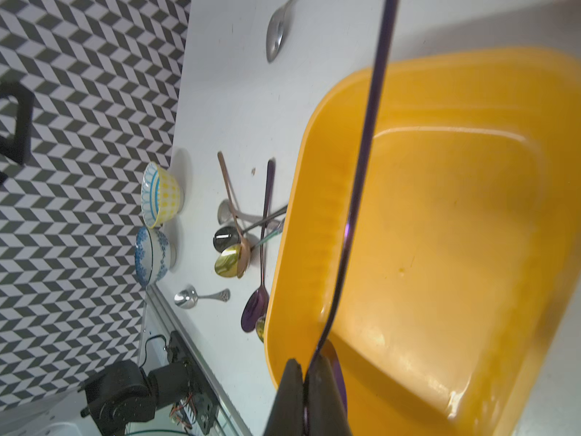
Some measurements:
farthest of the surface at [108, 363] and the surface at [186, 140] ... surface at [108, 363]
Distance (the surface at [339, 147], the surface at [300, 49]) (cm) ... 15.4
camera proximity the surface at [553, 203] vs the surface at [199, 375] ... surface at [553, 203]
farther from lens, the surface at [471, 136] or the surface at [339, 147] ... surface at [339, 147]
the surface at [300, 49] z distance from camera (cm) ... 28.8
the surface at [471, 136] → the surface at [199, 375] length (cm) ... 47.5
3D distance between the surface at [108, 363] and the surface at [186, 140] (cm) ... 59.9
